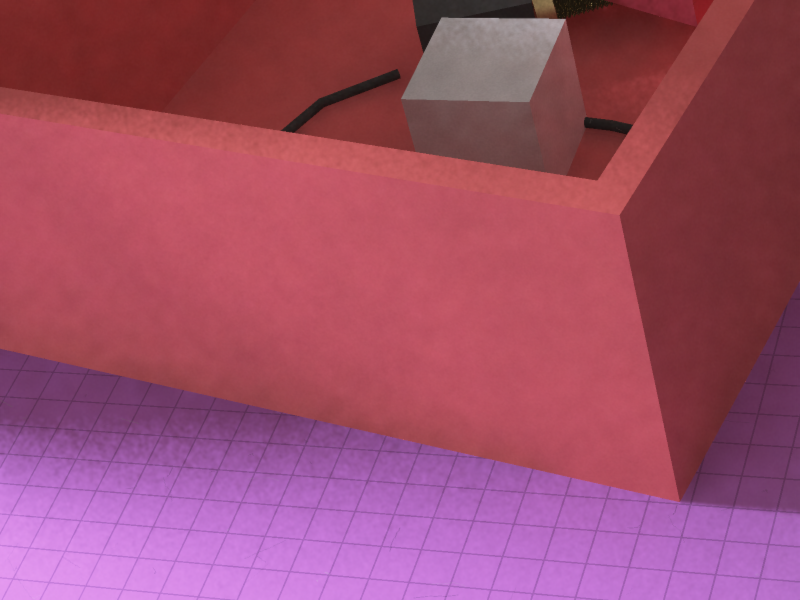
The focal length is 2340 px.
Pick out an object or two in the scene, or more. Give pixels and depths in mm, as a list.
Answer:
- block [498, 94]: 829 mm

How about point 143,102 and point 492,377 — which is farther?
point 143,102

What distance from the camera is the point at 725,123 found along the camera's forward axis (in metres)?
0.717

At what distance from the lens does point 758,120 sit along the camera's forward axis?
74.1 centimetres

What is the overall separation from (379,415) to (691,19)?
218mm

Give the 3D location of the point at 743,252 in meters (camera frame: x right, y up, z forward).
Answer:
(0.110, 0.015, 0.749)

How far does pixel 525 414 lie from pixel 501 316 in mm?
43

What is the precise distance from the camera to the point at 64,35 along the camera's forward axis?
89.1 centimetres

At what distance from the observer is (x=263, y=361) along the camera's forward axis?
2.601 ft

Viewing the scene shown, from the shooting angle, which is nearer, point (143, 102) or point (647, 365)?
point (647, 365)

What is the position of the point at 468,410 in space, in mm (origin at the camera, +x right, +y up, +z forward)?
(22, -36, 757)

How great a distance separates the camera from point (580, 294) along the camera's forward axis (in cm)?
69.1

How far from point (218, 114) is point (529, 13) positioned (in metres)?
0.137

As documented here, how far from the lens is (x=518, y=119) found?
829mm

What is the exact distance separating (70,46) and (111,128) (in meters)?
0.158

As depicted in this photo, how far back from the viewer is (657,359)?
27.60 inches

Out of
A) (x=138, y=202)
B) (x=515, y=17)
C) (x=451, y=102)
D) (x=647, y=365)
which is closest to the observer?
(x=647, y=365)

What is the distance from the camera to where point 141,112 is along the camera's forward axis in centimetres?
74.9
